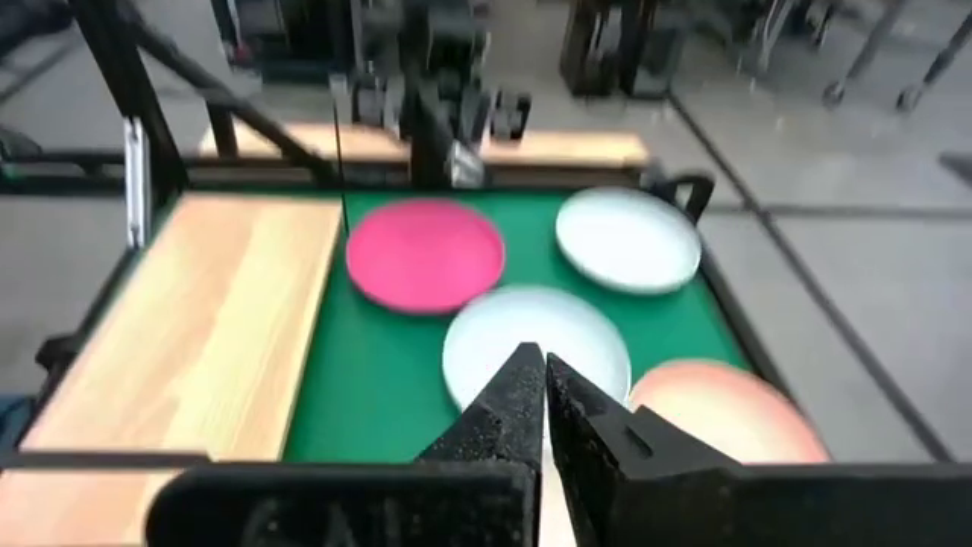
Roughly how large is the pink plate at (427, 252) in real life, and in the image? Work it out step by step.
Real span ≈ 18.8 cm
Edges: (347, 256), (503, 256)
Span in the image = 503 - 347 = 156 px
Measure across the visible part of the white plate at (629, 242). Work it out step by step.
Real span ≈ 19.1 cm
Edges: (558, 240), (699, 240)
Span in the image = 699 - 558 = 141 px
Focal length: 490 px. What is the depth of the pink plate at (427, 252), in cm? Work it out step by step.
Depth = focal length · real span / span in the image = 490 · 18.8 / 156 = 59.1 cm
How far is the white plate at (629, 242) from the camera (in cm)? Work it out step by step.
Depth = focal length · real span / span in the image = 490 · 19.1 / 141 = 66.4 cm
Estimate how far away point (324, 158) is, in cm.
67.4
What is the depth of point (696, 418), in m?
0.490
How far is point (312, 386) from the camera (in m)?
0.485
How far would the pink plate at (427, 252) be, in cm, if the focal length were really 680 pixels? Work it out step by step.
Depth = focal length · real span / span in the image = 680 · 18.8 / 156 = 81.9 cm
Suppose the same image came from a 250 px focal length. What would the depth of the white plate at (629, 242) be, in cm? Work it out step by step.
Depth = focal length · real span / span in the image = 250 · 19.1 / 141 = 33.9 cm
